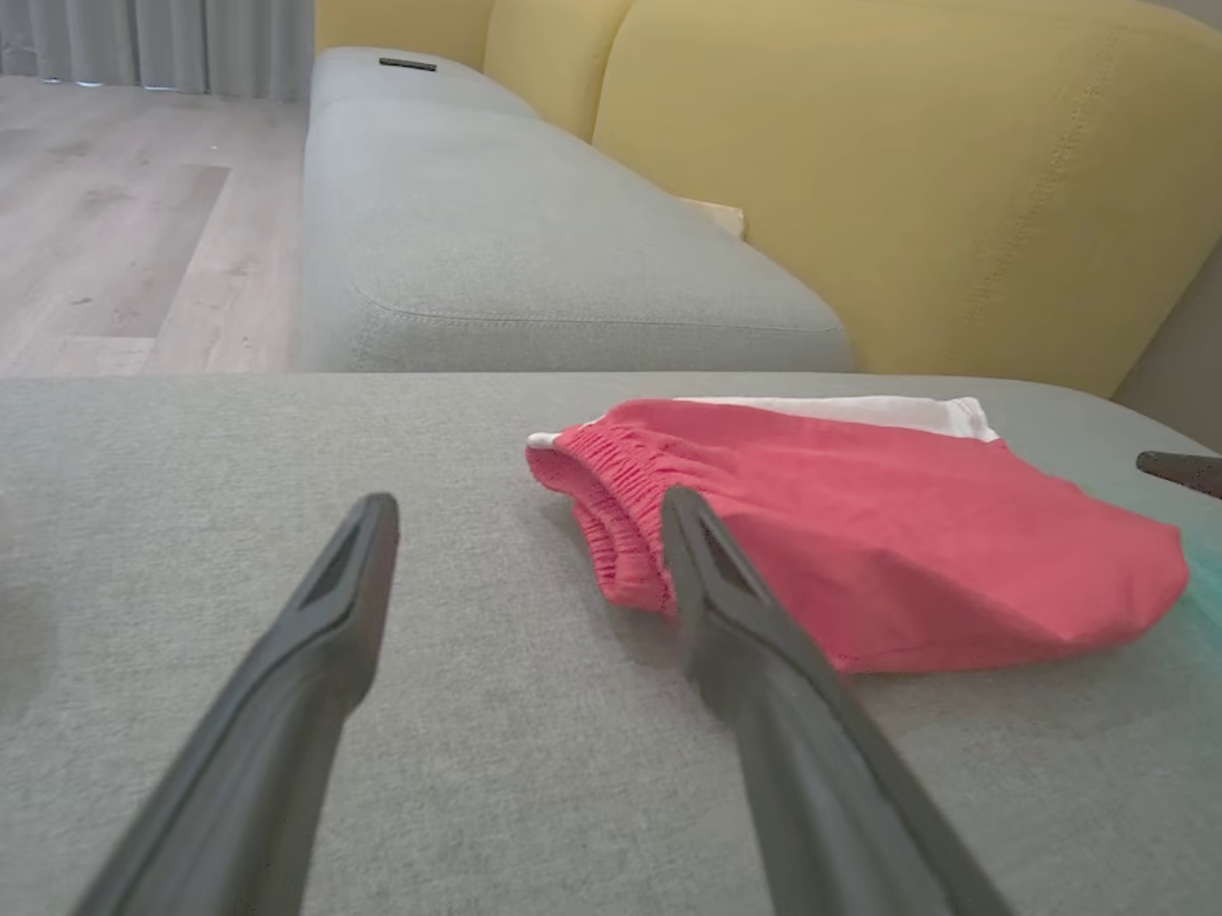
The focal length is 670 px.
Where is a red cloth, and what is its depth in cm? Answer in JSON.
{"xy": [928, 510], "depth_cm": 29.3}
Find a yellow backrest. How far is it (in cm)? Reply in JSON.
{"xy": [978, 145], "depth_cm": 63.3}
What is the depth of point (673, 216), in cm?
86.9
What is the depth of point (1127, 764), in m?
0.22
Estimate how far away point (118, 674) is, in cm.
19.2
